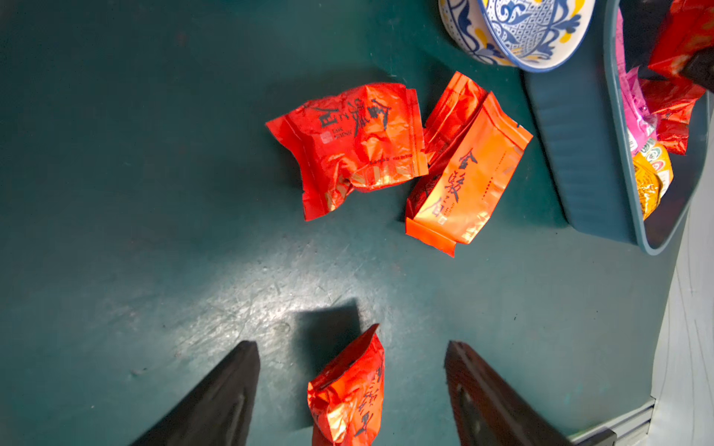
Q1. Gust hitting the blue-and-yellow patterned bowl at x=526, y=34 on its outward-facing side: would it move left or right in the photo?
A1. Left

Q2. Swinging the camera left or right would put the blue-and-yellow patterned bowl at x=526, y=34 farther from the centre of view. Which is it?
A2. Left

